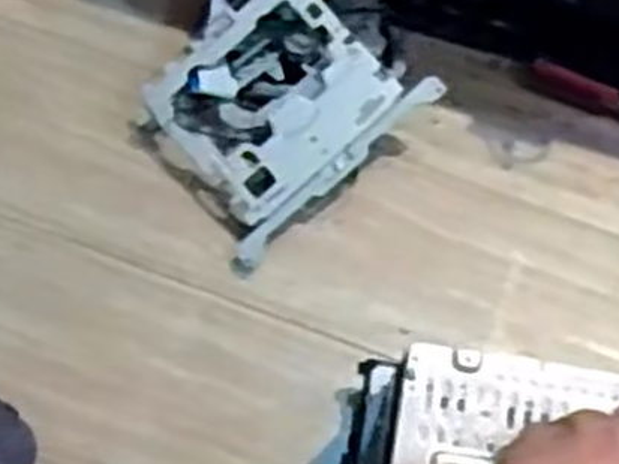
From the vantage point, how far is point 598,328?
0.775 m

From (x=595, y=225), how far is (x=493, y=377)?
28.8 centimetres

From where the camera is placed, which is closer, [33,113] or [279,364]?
[279,364]

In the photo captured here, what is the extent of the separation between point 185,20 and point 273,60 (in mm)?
99

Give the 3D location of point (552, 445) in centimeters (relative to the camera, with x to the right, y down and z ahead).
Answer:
(9.9, 8.7, 46.7)

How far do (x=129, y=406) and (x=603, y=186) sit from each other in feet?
1.213

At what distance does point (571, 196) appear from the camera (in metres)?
0.816

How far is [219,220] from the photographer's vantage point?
2.616 ft

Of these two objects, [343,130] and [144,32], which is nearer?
[343,130]

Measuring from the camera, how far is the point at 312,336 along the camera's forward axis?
0.767 m

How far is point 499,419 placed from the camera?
549mm

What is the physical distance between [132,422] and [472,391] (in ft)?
0.941

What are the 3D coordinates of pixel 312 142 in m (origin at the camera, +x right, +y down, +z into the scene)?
(0.002, -0.061, 0.773)

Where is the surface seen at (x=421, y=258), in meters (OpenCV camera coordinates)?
(0.078, 0.018, 0.791)

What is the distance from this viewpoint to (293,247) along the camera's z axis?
79.0 cm

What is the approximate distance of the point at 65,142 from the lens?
84.3cm

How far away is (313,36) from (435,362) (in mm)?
335

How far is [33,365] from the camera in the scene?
0.770 meters

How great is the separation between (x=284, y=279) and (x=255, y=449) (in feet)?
0.384

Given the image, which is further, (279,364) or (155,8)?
(155,8)

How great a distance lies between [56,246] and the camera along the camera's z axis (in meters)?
0.809
